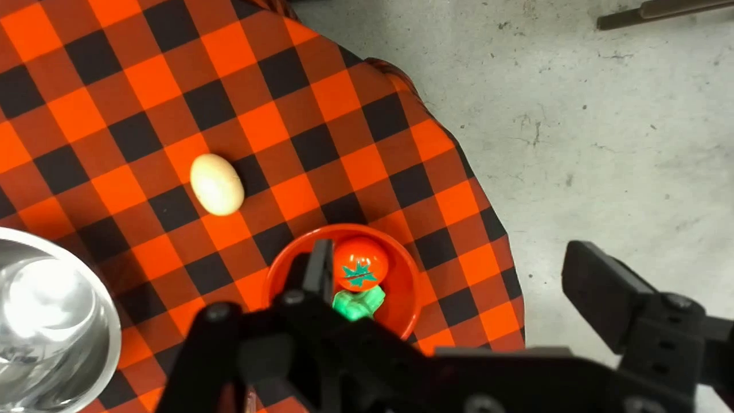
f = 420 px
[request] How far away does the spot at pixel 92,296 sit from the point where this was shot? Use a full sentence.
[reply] The distance from the camera to the spot at pixel 92,296 is 450 mm.
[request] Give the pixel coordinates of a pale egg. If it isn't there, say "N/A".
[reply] 217,184
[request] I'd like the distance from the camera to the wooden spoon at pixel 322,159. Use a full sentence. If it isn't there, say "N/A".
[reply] N/A
